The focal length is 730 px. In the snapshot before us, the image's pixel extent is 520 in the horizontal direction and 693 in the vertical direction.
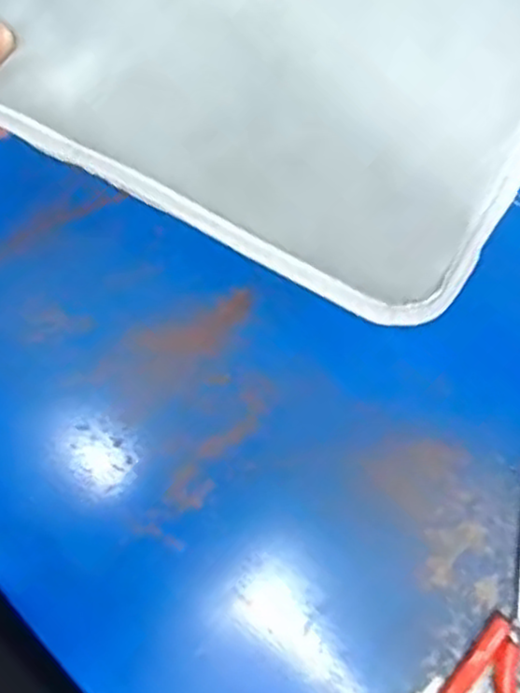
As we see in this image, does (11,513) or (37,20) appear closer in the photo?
(37,20)

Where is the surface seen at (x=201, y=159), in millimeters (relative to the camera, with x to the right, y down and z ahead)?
(-27, -85, 322)

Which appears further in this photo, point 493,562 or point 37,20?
point 493,562

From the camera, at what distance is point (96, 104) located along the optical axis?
31.9 centimetres

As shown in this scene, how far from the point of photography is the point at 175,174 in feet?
1.065

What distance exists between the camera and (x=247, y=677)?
0.410 meters

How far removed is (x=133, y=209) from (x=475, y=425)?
0.759 feet

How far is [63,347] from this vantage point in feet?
1.389

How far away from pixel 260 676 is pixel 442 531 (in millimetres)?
122

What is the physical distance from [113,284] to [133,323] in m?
0.025

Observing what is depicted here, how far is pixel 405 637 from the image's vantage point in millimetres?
411

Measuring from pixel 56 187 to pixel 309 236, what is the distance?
0.603ft

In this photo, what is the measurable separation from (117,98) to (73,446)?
0.201 metres

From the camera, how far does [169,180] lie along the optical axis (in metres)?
0.326

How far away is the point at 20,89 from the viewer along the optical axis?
1.078ft

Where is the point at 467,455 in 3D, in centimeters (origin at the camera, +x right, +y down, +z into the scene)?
(11.5, 5.8, 41.7)

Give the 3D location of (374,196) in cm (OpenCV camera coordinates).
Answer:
(5.1, -6.8, 32.0)

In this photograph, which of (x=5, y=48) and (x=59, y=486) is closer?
(x=5, y=48)

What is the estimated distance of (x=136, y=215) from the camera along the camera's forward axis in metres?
0.426

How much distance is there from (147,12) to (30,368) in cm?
21.3

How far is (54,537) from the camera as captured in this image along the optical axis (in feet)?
1.382
